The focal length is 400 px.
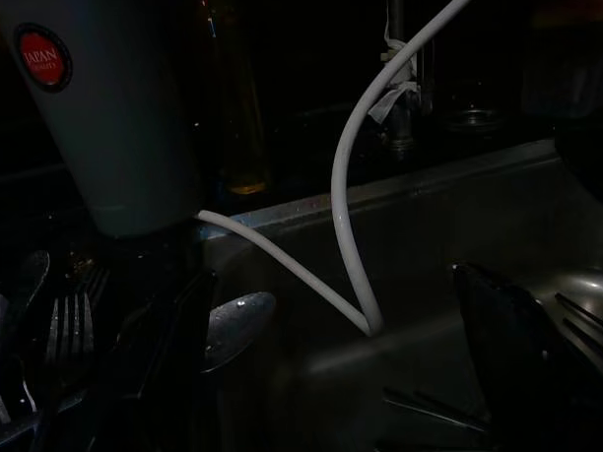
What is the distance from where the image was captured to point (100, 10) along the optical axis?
28.9cm

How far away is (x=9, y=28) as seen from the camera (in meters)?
0.287

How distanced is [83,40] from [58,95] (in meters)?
0.047

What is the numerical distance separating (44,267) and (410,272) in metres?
0.367

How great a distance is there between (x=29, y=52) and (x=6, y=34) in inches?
0.86

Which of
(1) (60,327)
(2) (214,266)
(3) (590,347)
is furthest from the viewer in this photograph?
(3) (590,347)

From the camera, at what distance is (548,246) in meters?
0.504

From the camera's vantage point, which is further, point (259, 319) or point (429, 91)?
point (429, 91)

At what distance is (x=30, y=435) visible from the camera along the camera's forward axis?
17.8 centimetres

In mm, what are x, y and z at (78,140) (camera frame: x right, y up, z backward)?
(-184, 71, -328)

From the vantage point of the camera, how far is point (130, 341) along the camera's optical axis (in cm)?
7.3

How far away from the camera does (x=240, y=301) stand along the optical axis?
24.1cm

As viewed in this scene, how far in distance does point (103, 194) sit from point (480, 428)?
0.430 meters

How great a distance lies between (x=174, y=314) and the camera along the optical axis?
0.263 feet

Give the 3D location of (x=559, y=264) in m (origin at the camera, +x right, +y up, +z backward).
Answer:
(0.334, -0.050, -0.513)

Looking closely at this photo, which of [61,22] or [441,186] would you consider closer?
[61,22]

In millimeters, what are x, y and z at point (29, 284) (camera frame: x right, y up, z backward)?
(-180, -38, -264)

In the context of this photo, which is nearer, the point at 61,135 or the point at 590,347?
the point at 61,135

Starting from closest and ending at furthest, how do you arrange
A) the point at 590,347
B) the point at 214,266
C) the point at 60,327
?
the point at 60,327
the point at 214,266
the point at 590,347

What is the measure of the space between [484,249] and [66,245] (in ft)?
1.501

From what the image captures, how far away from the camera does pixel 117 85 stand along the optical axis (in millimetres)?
313

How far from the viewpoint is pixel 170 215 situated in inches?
14.75

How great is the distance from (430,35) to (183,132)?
0.766 feet
